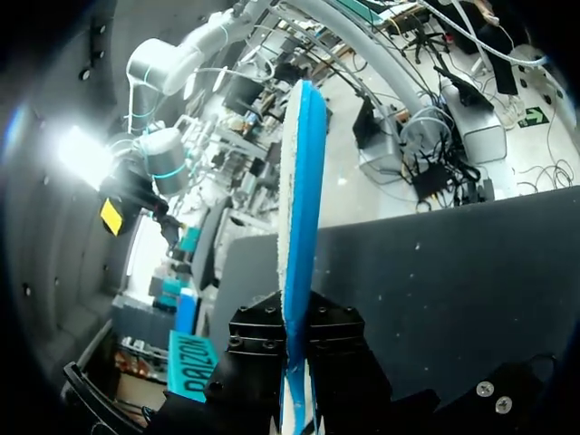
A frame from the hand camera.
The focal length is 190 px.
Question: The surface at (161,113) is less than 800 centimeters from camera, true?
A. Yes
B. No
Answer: A

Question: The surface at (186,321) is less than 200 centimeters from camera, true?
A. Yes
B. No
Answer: A

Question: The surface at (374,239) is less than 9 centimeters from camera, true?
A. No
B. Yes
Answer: A

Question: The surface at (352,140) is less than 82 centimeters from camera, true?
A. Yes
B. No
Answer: B

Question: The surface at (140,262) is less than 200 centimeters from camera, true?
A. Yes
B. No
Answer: B

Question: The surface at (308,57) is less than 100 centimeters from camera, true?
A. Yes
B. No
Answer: B

